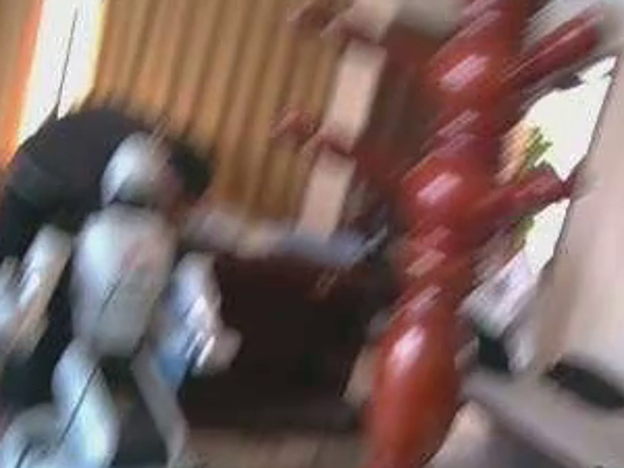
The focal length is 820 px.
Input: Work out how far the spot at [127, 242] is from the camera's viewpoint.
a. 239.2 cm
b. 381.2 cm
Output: a. 239.2 cm
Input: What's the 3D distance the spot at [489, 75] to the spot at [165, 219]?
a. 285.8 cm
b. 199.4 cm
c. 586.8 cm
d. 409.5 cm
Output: b. 199.4 cm
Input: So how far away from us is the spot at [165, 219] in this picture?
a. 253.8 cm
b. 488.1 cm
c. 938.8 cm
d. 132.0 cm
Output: a. 253.8 cm
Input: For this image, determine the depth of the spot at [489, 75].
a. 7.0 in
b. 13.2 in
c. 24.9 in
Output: c. 24.9 in
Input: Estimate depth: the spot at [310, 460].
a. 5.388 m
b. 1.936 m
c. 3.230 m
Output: c. 3.230 m
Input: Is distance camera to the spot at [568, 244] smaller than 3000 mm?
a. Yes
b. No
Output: b. No
